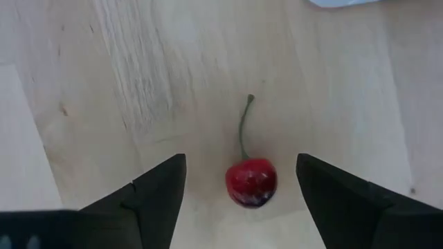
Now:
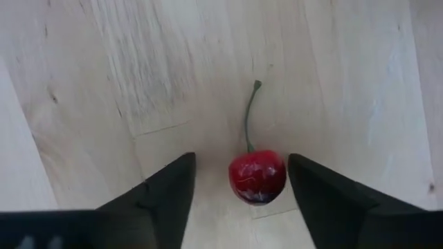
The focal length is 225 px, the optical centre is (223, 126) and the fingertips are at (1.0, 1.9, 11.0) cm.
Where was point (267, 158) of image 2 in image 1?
[260, 165]
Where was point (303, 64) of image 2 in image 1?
[291, 80]
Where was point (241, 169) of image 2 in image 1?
[237, 175]
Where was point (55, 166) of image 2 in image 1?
[62, 173]
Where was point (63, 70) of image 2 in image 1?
[73, 86]
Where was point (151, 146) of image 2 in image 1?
[153, 154]
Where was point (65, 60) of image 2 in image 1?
[76, 78]
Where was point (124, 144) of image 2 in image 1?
[128, 152]
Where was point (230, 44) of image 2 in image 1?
[225, 62]
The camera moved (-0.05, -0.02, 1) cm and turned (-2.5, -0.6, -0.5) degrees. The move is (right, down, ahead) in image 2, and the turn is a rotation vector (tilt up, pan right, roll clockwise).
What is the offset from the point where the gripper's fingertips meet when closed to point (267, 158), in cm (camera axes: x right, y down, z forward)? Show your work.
In image 1: (260, 165)
Lens distortion: small
Corrected for the turn = (260, 165) rotated by (2.5, 0.6, 0.5) degrees = (262, 155)
Parallax in x = 262 − 267 = -5 px, too small to triangulate
Depth by eye ≈ 9.6 cm
Right of the camera = (x − centre x) × depth ÷ focal length = (267 − 223) × 9.6 ÷ 225 = 1.9 cm
Down from the camera = (y − centre y) × depth ÷ focal length = (158 − 126) × 9.6 ÷ 225 = 1.4 cm
Offset = (right, down, depth) − fingertips = (1.9, 1.4, 9.6) − (1.0, 1.9, 11.0) = (0.9, -0.5, -1.4) cm
Between the fingers? yes
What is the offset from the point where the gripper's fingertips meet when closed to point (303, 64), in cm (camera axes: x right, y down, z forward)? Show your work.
In image 1: (291, 80)
Lens distortion: small
Corrected for the turn = (291, 80) rotated by (2.5, 0.6, 0.5) degrees = (295, 70)
Parallax in x = 295 − 303 = -8 px, too small to triangulate
Depth by eye ≈ 10.4 cm
Right of the camera = (x − centre x) × depth ÷ focal length = (303 − 223) × 10.4 ÷ 225 = 3.7 cm
Down from the camera = (y − centre y) × depth ÷ focal length = (64 − 126) × 10.4 ÷ 225 = -2.9 cm
Offset = (right, down, depth) − fingertips = (3.7, -2.9, 10.4) − (1.0, 1.9, 11.0) = (2.7, -4.8, -0.6) cm
Between the fingers? no
